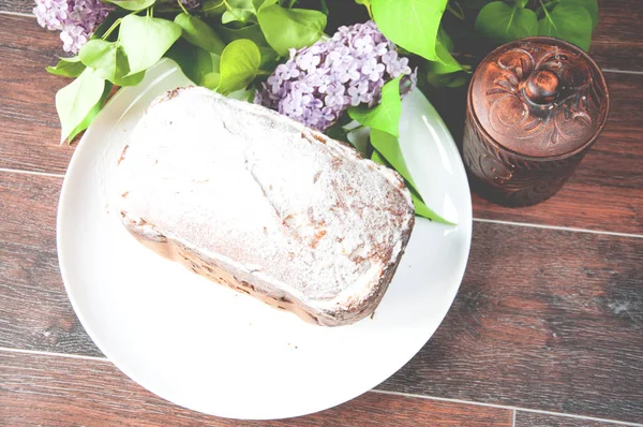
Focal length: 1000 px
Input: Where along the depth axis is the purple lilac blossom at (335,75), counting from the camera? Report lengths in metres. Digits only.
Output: 0.631
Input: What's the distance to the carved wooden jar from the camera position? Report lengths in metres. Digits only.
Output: 0.618
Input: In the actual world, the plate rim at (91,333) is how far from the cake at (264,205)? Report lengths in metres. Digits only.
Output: 0.165
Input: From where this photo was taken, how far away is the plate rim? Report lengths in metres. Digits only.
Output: 0.671
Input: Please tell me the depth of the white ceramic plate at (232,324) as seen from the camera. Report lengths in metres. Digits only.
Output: 0.686
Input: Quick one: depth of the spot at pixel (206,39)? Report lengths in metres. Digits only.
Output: 0.663
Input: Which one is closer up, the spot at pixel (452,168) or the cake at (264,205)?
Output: cake at (264,205)
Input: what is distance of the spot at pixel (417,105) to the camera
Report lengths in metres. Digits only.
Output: 0.695
